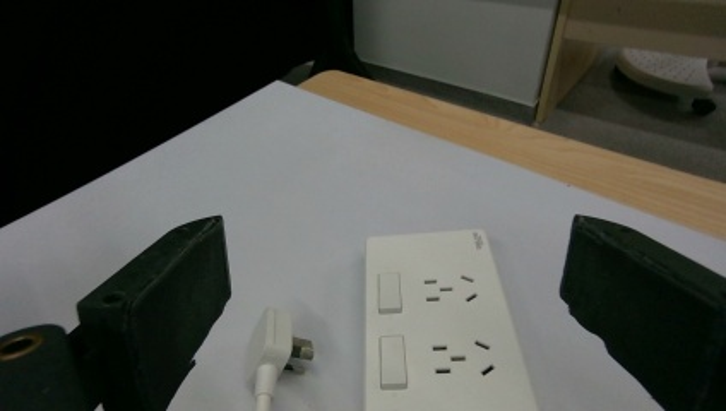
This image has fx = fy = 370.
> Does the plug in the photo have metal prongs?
Yes, the plug has metal prongs.
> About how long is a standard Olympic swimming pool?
A standard Olympic swimming pool is 50 metres long.
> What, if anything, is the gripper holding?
The gripper isn't holding anything; its jaws are open and empty.
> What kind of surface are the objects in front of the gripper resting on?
A white tabletop
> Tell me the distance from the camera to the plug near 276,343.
207 mm.
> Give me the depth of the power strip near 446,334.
211 mm.
